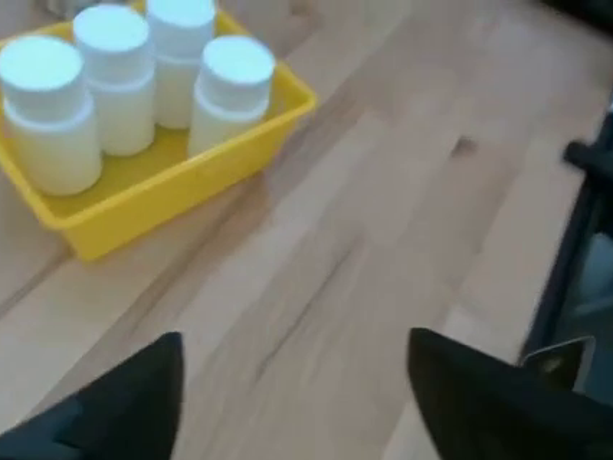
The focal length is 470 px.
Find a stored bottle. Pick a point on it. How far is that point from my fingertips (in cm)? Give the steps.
Where the fingertips would meet: at (293, 344), depth ≈ 11.0 cm
Stored bottle: at (238, 59), depth ≈ 22.4 cm
Forward = object depth - fingertip depth = 22.4 - 11.0 = 11.4 cm
Right of the fingertips ≈ -1.6 cm
Down from the fingertips ≈ -11.8 cm
Distance = √(forward² + right² + down²) = √(11.4² + (-1.6)² + (-11.8)²) = 16.5 cm
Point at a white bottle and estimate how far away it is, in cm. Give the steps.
Pixel: (49, 108)
Edges: (30, 37), (69, 193)
Size in pixels = √((69 - 30)² + (193 - 37)²) = 161 px
Actual size ≈ 7.6 cm
Depth = focal length × actual size / size in pixels = 470 × 7.6 / 161 = 22.2 cm
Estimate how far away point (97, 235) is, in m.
0.210
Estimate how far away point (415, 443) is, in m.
0.225
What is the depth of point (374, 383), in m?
0.236
